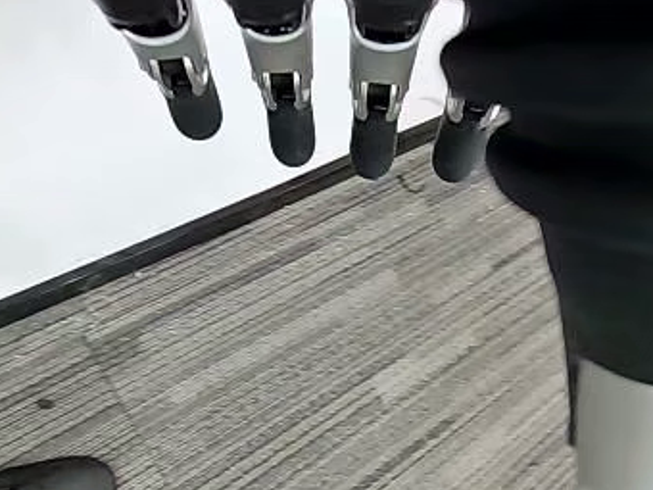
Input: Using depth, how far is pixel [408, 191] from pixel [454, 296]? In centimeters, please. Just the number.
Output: 14.6
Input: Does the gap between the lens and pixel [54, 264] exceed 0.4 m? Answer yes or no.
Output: Yes.
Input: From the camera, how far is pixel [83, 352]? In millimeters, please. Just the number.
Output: 568
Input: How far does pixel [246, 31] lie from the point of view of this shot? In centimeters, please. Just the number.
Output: 14.1
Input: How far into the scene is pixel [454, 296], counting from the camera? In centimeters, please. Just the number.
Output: 75.5
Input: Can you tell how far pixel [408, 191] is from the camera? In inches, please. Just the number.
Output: 30.4
